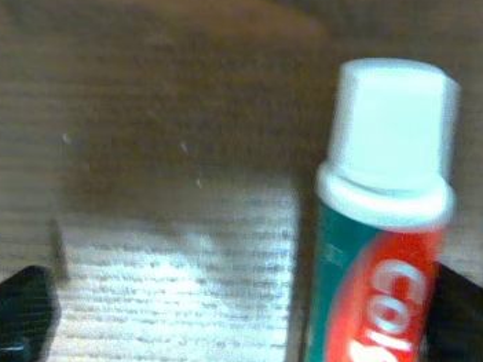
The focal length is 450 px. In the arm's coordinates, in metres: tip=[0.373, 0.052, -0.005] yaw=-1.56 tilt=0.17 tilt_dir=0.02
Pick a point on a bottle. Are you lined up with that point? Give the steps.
Bottle: pixel (384, 192)
Where the gripper would land: (220, 266)
Error right in the picture ≈ 0.031 m
Error up in the picture ≈ 0.024 m
Picture right, in the arm's axes = (cos(yaw), sin(yaw)) = (cos(-1.56), sin(-1.56)) = (0.011, -1.000)
Picture up, in the arm's axes = (-sin(yaw), cos(yaw)) = (1.000, 0.011)
Move = error right * picture right + error up * picture up = 0.031 * (0.011, -1.000) + 0.024 * (1.000, 0.011) = (0.024, -0.031) m
New position = tip + move = (0.373, 0.052) + (0.024, -0.031) = (0.397, 0.021) m
Distance to move = sqrt(0.024^2 + (-0.031)^2) = 0.039 m
Lined up (within 0.02 m)? 0.039 >= 0.02, so no
